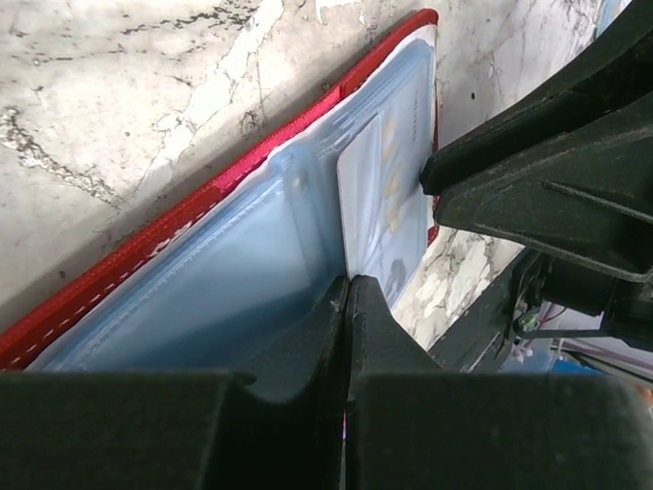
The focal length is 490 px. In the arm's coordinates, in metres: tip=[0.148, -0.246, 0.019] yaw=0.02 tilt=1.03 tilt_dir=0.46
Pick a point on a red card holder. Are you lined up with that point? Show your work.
Red card holder: at (17, 346)
Spot straight below the gripper: (314, 271)
Error right in the picture ~ -0.079 m
Error up in the picture ~ 0.031 m, ignoring height (the point only appears below the landing spot because of the viewpoint)
Picture right, in the arm's axes = (cos(yaw), sin(yaw)) = (cos(0.02), sin(0.02)) = (1.000, 0.020)
Picture up, in the arm's axes = (-sin(yaw), cos(yaw)) = (-0.020, 1.000)
Move = error right * picture right + error up * picture up = -0.079 * (1.000, 0.020) + 0.031 * (-0.020, 1.000) = (-0.080, 0.029) m
Goal = tip + move = (0.148, -0.246) + (-0.080, 0.029) = (0.068, -0.217) m
Distance to move = sqrt((-0.080)**2 + 0.029**2) = 0.085 m
Lined up (within 0.02 m)? 0.085 >= 0.02, so no
